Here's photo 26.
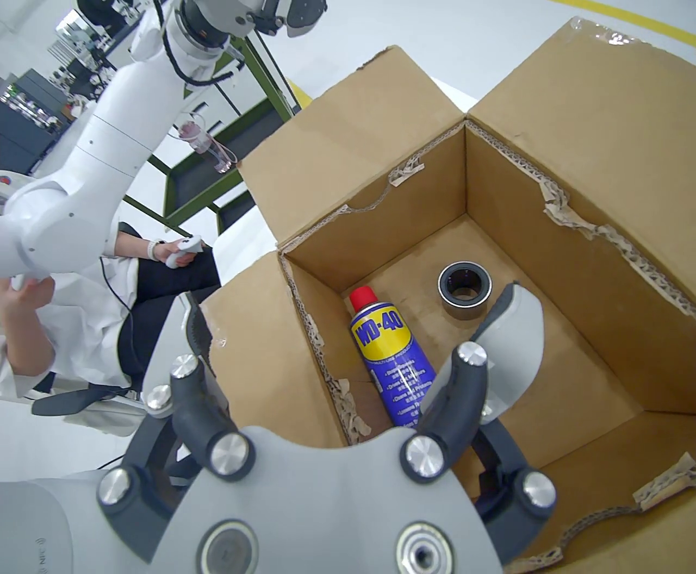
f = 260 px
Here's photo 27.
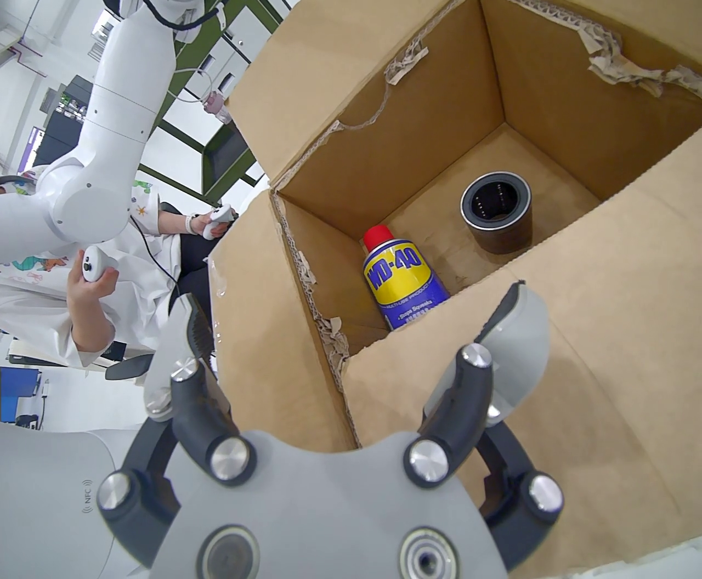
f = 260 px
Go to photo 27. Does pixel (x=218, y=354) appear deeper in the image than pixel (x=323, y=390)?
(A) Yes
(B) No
(A) Yes

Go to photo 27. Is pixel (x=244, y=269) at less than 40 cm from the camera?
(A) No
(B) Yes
(B) Yes

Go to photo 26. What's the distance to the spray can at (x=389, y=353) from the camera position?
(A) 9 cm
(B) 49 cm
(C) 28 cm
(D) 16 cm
(C) 28 cm

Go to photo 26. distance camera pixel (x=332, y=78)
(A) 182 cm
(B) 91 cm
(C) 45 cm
(A) 182 cm

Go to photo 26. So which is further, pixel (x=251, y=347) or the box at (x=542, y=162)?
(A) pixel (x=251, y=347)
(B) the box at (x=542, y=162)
(A) pixel (x=251, y=347)

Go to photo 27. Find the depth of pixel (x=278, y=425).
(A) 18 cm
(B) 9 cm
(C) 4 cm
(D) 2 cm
(A) 18 cm

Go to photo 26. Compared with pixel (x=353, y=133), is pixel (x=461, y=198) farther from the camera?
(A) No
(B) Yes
(B) Yes

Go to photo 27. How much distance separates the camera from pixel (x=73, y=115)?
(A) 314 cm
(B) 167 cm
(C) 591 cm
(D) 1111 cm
(A) 314 cm

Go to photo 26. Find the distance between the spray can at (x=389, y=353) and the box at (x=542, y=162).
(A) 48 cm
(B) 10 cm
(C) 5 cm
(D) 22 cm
(D) 22 cm

